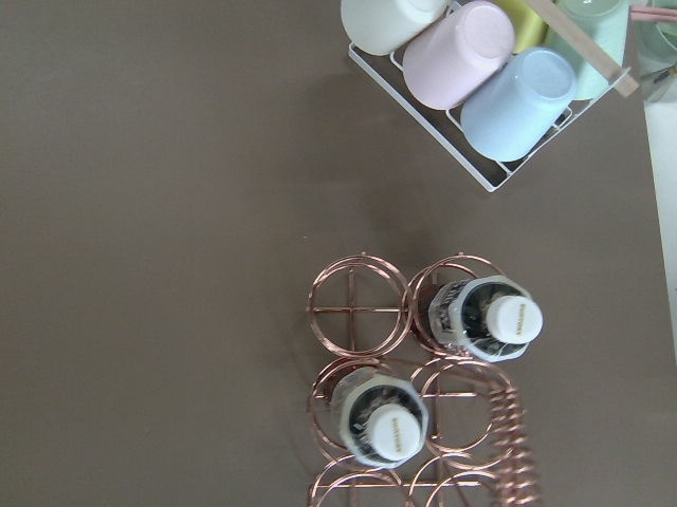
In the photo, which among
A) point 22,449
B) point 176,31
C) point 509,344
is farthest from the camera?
point 176,31

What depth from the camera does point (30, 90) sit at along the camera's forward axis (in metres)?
0.51

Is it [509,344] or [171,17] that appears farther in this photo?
[171,17]

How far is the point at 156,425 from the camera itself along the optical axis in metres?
0.47

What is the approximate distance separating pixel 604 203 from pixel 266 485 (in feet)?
1.46

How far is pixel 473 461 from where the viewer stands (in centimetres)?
47.8

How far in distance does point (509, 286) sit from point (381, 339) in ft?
0.51

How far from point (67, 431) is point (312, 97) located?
1.355 ft

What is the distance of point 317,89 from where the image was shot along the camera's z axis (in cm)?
52.2

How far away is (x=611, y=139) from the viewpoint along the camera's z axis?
0.52m

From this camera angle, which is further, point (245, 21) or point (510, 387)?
point (245, 21)

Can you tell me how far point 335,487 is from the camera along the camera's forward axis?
0.47 metres

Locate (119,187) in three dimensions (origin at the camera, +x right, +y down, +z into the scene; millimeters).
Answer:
(-225, -71, 503)

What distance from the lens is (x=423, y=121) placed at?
0.51 meters

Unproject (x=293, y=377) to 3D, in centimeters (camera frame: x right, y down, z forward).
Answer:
(-4.5, 12.0, 48.4)

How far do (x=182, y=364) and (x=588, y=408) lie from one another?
404 mm

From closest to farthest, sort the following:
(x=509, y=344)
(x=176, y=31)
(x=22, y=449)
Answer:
(x=509, y=344), (x=22, y=449), (x=176, y=31)

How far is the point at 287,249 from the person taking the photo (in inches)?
19.69

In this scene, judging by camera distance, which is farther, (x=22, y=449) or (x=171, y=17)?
(x=171, y=17)

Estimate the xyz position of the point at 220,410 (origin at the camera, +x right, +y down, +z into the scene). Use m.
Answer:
(-0.115, 0.150, 0.479)

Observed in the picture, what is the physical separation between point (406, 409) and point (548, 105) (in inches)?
9.49

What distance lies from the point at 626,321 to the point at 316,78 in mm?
407

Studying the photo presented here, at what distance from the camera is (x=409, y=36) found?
38.1 cm
